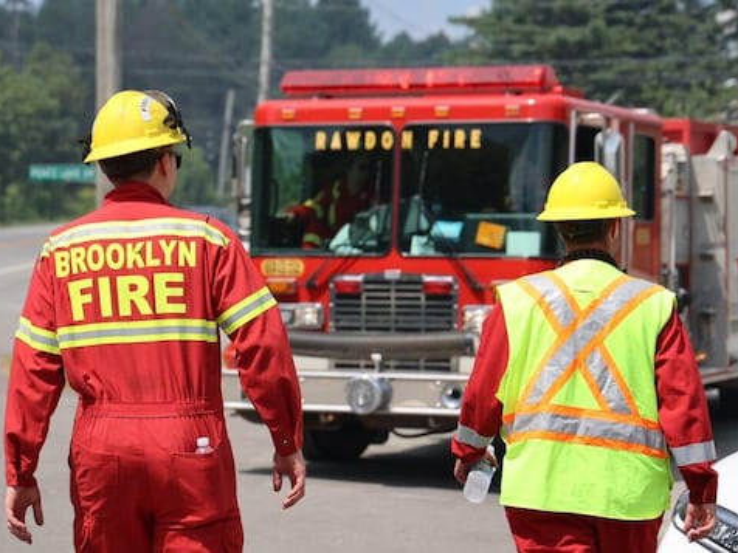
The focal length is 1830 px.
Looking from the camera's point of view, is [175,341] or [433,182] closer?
[175,341]

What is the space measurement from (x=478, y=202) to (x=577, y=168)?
242 inches

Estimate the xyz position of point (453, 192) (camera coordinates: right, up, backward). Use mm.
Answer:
(538, 533, -11642)

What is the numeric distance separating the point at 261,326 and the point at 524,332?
0.78 meters

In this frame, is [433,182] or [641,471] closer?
[641,471]

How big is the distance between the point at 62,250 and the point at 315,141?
724cm

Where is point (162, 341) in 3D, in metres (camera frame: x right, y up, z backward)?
(-0.54, -0.17, -4.75)

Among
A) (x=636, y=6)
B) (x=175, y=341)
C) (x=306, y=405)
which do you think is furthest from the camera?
(x=636, y=6)

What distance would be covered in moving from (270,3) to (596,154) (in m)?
30.3

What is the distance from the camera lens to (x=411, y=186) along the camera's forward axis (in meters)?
11.8

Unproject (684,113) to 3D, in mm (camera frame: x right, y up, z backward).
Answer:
(9886, 5101, -57311)

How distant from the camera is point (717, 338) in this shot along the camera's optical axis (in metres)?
13.4

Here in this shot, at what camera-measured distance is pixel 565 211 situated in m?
5.24

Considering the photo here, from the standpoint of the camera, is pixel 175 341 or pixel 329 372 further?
pixel 329 372

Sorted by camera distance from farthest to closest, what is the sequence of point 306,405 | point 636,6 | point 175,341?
point 636,6 > point 306,405 > point 175,341

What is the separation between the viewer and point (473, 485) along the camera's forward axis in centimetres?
525

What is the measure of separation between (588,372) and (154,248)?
123cm

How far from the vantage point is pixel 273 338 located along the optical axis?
475cm

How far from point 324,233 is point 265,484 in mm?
1676

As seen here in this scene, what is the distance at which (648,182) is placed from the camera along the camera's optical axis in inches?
501

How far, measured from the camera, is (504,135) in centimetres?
1154

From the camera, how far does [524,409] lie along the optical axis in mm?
5064

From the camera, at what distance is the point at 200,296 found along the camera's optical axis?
15.7 feet
